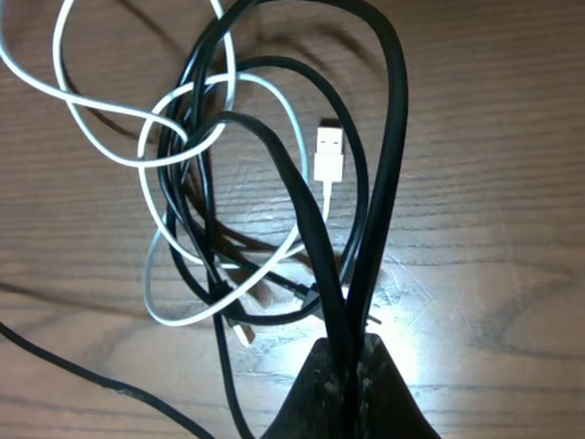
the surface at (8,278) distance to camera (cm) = 26.2
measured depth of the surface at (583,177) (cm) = 19.1
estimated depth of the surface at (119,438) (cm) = 28.9
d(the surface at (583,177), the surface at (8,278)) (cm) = 31.3
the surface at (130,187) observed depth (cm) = 23.1
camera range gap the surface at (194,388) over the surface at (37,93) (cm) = 4.3
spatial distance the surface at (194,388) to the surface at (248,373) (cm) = 3.7
